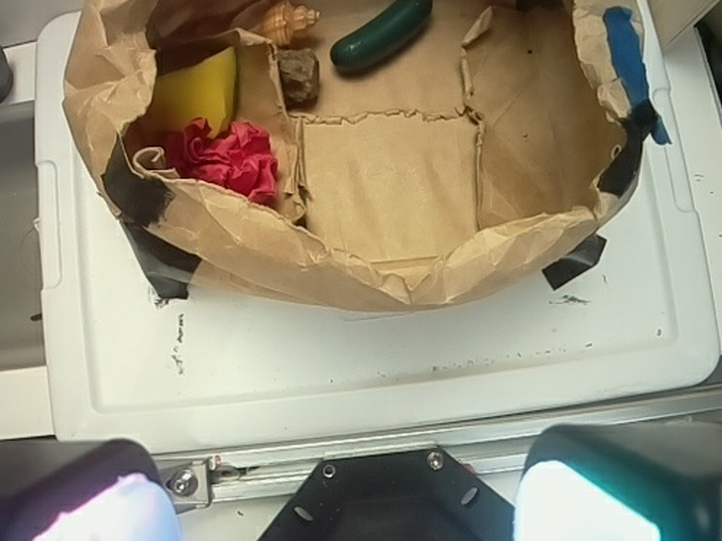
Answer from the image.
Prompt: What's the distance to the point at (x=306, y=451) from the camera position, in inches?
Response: Around 10.9 in.

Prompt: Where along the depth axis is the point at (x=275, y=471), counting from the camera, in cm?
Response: Close to 27.3 cm.

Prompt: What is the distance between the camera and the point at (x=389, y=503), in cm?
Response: 23.9 cm.

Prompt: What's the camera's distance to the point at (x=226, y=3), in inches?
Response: Roughly 11.7 in.

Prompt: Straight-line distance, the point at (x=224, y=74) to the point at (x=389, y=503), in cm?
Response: About 24.8 cm apart.

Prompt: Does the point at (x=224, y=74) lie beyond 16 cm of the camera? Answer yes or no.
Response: yes

